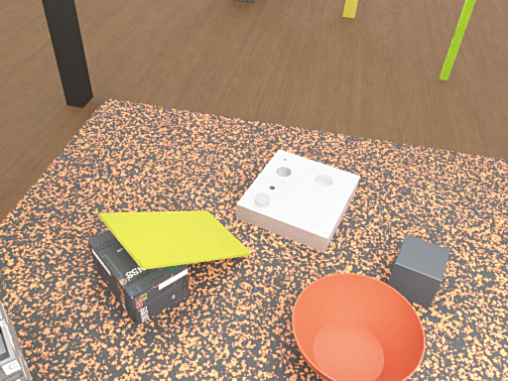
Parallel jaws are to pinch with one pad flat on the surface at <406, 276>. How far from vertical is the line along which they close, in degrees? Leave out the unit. 90
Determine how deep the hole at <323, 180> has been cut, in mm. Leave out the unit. 7
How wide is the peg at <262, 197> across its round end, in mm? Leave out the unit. 20
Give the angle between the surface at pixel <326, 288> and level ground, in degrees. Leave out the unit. 68
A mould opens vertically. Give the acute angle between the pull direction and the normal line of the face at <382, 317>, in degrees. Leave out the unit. 58
